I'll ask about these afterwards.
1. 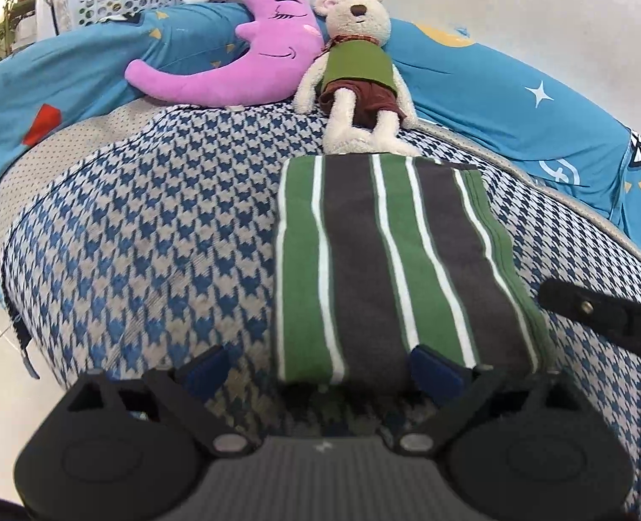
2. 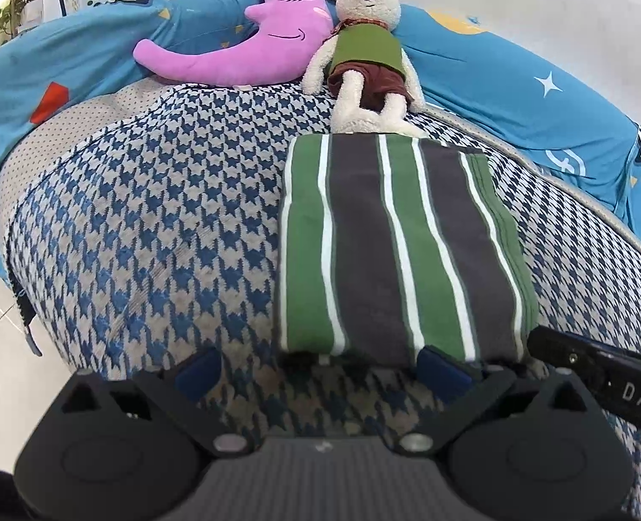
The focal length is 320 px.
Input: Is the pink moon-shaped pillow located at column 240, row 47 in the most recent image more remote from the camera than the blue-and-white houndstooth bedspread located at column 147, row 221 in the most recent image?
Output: Yes.
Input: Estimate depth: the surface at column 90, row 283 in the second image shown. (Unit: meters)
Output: 0.177 m.
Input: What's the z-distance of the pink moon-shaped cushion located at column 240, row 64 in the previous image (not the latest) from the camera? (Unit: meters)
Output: 0.384 m.
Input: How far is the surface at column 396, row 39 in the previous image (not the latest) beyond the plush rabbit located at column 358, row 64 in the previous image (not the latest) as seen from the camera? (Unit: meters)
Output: 0.062 m.
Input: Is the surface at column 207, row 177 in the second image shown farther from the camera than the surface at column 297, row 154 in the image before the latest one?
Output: No.
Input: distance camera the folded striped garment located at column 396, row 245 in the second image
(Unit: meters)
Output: 0.195 m.
